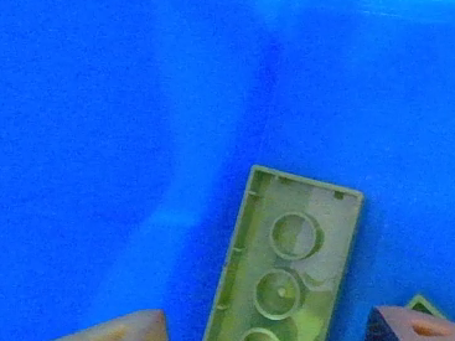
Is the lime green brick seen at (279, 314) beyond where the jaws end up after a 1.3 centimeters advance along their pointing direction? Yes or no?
yes
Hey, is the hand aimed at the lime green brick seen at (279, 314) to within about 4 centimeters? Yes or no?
yes
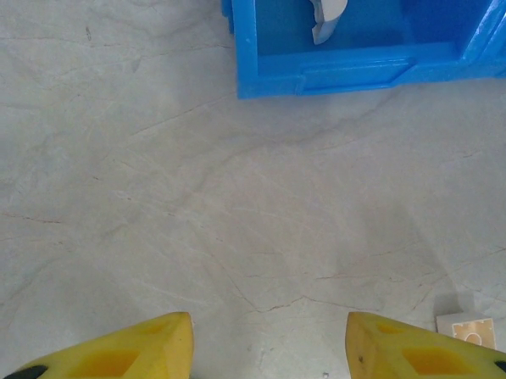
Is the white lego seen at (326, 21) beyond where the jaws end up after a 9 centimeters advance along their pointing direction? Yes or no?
yes
